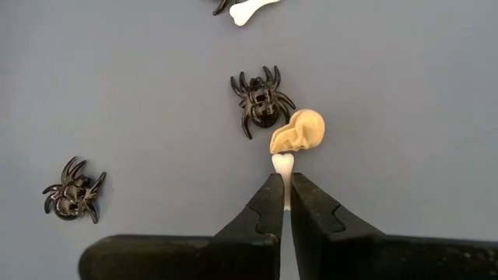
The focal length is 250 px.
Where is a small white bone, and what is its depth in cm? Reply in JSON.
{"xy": [244, 12], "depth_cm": 11.0}
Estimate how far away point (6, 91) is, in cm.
11.8
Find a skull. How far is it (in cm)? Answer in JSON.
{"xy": [299, 135], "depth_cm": 10.0}
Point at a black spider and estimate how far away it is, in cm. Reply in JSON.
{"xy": [263, 102], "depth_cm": 11.0}
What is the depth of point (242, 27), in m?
0.114
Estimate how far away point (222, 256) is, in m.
0.035
